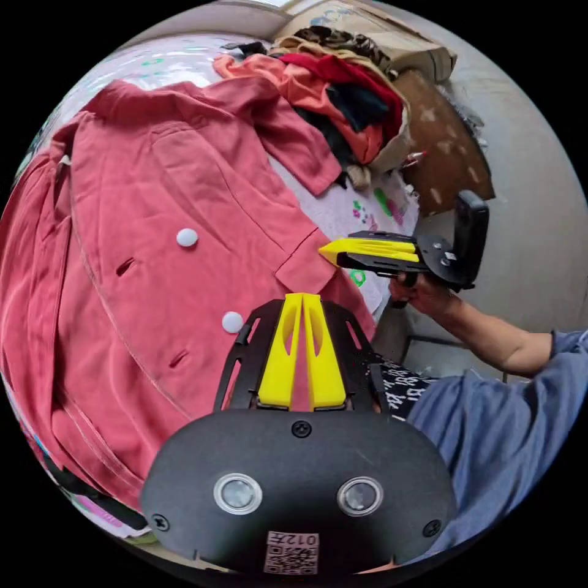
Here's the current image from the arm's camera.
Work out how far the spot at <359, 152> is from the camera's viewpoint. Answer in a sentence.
The image puts the spot at <359, 152> at a depth of 38.2 cm.
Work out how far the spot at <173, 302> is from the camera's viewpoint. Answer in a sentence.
The image puts the spot at <173, 302> at a depth of 16.0 cm.
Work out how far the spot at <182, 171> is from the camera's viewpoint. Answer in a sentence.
The image puts the spot at <182, 171> at a depth of 16.1 cm.
